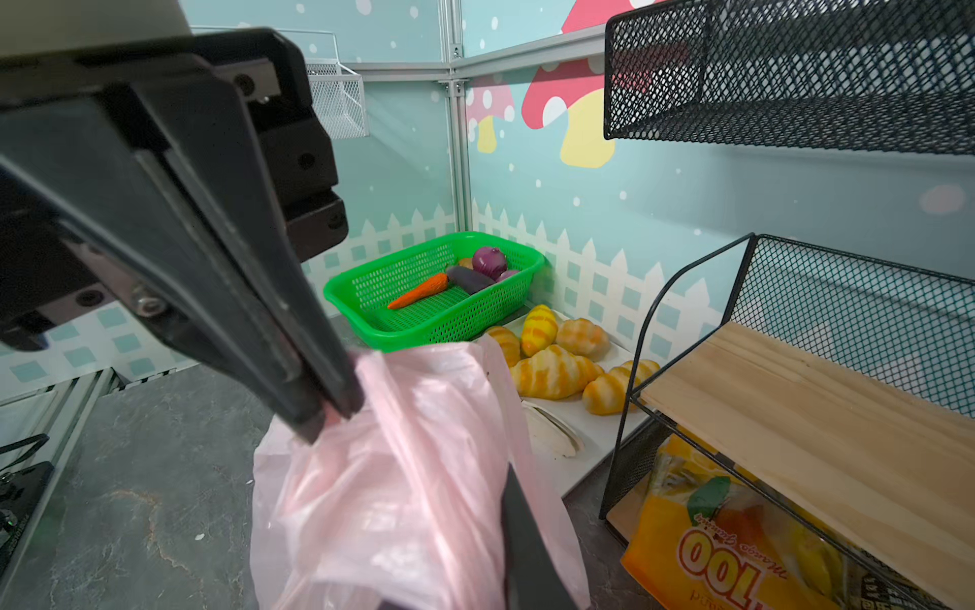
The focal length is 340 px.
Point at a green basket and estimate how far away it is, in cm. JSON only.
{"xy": [448, 316], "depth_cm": 51.6}
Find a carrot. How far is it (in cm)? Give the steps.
Position in the image: (434, 284)
Edge pixels: (388, 308), (448, 278)
Apparent span = sqrt((448 - 388)^2 + (308 - 278)^2) = 67 px
Actual span: about 14.1 cm
Distance = focal length * actual span / apparent span = 340 * 14.1 / 67 = 71.6 cm
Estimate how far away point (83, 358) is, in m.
0.577
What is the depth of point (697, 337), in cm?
46.5
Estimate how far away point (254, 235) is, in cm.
7.2
